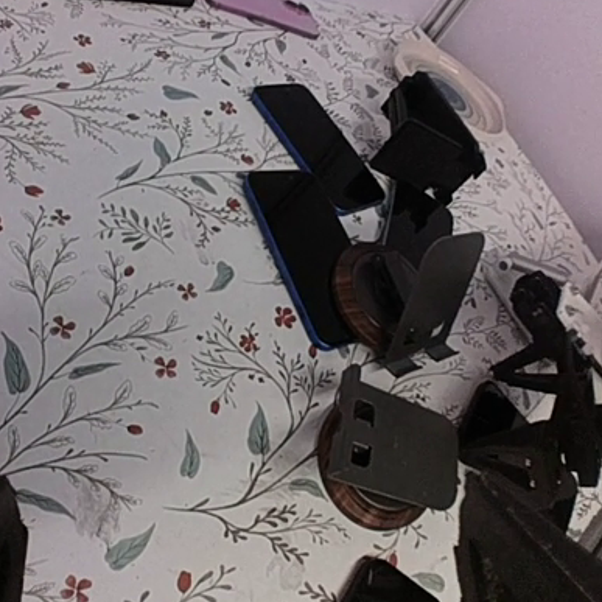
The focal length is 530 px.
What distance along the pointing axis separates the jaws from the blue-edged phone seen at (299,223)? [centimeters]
29.8 cm.
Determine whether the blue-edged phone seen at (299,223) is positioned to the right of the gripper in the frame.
Yes.
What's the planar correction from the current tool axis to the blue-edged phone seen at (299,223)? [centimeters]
Right: 4.4 cm / down: 6.8 cm.
